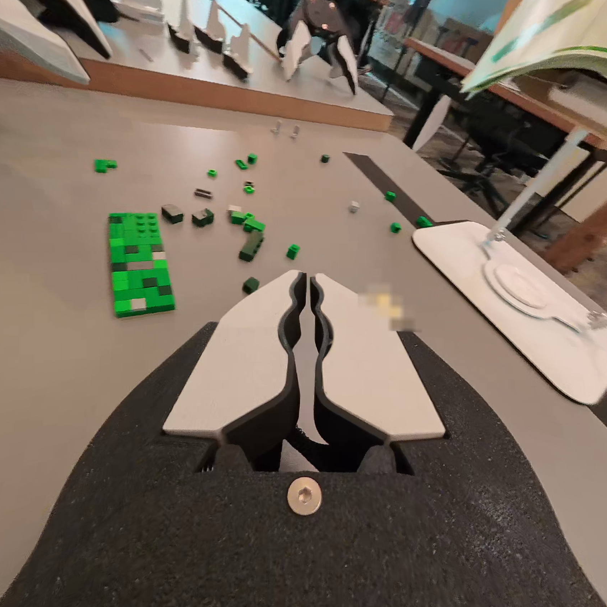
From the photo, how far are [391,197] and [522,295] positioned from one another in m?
0.188

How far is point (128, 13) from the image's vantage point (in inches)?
17.27

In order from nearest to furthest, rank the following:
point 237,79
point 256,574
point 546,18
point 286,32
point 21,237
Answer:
point 256,574 < point 21,237 < point 546,18 < point 237,79 < point 286,32

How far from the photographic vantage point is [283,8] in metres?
2.963

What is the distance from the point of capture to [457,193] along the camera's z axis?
0.467 m

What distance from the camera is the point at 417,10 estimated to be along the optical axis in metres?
2.633

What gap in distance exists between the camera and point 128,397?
0.234 feet

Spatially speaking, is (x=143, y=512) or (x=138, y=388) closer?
(x=143, y=512)

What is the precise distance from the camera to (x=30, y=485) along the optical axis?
0.395ft

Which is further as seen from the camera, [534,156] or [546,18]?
[534,156]

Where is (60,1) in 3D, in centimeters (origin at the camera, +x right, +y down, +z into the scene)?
(-16.4, -20.5, 19.2)

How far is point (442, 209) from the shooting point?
0.410 meters

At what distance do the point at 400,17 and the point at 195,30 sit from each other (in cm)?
533.3

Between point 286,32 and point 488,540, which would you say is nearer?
point 488,540

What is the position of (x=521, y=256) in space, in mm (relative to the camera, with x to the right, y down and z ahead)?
(288, -64, 375)

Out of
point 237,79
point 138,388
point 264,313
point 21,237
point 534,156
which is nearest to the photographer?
point 138,388

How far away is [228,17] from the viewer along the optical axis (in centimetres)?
67.9

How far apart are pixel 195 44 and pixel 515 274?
1.761 feet

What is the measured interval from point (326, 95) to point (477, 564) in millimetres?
603

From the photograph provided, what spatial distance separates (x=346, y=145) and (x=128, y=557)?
0.514m

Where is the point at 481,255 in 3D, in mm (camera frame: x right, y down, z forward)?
(217, -59, 345)

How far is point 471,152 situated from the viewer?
323.9 centimetres

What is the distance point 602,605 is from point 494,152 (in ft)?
8.001
